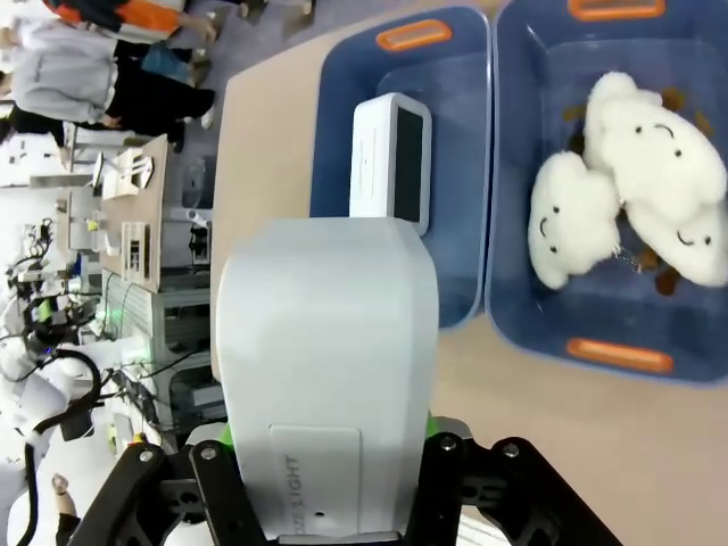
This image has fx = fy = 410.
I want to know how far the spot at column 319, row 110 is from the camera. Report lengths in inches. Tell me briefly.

Along the camera's viewing axis, the spot at column 319, row 110 is 15.7in out.

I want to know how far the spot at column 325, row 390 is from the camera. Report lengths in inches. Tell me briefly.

Along the camera's viewing axis, the spot at column 325, row 390 is 3.3in out.

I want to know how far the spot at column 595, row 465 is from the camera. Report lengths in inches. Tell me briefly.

Along the camera's viewing axis, the spot at column 595, row 465 is 12.2in out.

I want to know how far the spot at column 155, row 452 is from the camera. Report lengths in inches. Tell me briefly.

Along the camera's viewing axis, the spot at column 155, row 452 is 3.8in out.

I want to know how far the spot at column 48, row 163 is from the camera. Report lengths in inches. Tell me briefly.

Along the camera's viewing axis, the spot at column 48, row 163 is 126.0in out.

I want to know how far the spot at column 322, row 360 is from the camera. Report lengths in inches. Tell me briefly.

Along the camera's viewing axis, the spot at column 322, row 360 is 3.2in out.

